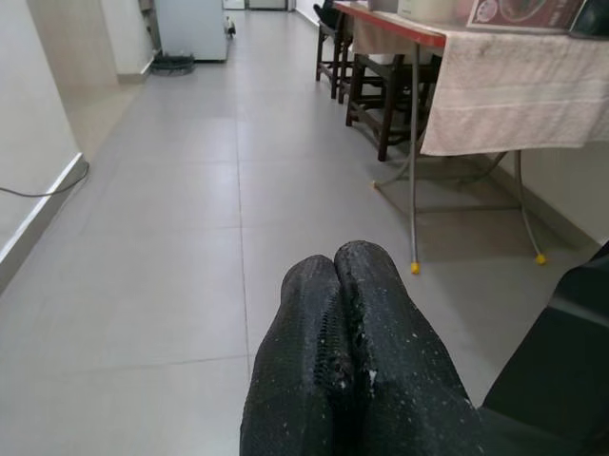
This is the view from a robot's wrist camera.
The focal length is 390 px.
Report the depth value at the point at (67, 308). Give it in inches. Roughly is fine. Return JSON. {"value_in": 40}
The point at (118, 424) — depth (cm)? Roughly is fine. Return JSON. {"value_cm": 80}
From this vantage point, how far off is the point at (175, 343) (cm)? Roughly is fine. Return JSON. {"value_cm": 95}
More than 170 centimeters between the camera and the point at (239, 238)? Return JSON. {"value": false}
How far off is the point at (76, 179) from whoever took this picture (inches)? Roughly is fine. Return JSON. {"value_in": 57}
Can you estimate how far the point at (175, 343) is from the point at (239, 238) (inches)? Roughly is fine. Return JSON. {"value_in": 16}
